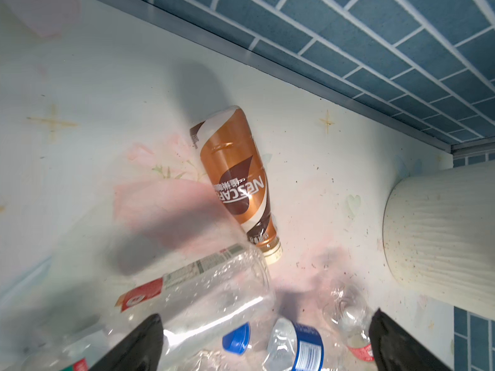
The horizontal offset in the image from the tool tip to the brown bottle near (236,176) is 26 mm to the left.
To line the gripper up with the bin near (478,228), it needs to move 288 mm to the right.
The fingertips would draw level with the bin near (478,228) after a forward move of 171 mm.
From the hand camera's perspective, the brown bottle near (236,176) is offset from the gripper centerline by 14 mm up.
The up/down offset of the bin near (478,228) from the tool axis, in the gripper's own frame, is 70 mm down.
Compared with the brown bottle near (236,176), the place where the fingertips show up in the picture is lower.
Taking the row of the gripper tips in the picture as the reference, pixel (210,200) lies above it.
